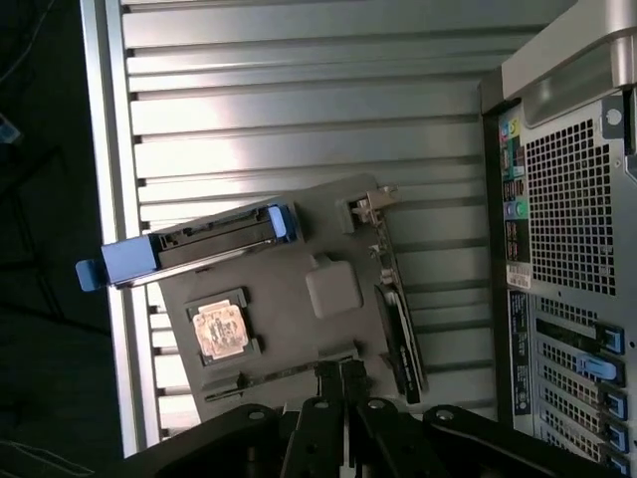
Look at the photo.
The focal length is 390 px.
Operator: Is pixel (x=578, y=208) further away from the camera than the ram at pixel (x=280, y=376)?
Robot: No
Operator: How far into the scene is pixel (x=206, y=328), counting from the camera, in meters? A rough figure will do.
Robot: 0.35 m
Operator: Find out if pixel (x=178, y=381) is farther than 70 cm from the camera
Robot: No
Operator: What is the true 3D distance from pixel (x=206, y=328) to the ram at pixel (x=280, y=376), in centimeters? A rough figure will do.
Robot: 8 cm
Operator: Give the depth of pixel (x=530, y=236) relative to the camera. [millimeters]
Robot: 320 mm
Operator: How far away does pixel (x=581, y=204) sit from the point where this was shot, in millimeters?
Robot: 262 mm
